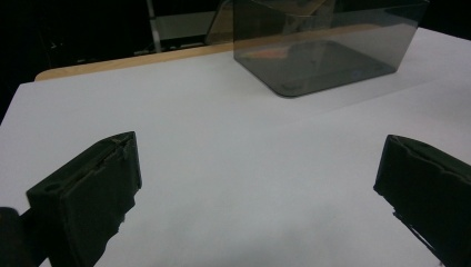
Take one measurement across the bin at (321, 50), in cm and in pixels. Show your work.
True size: about 25.6 cm
Edges: (233, 48), (407, 48)
Size in pixels = 407 - 233 = 174 px
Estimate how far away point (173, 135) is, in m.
0.248
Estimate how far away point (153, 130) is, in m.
0.253
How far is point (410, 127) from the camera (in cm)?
26.3
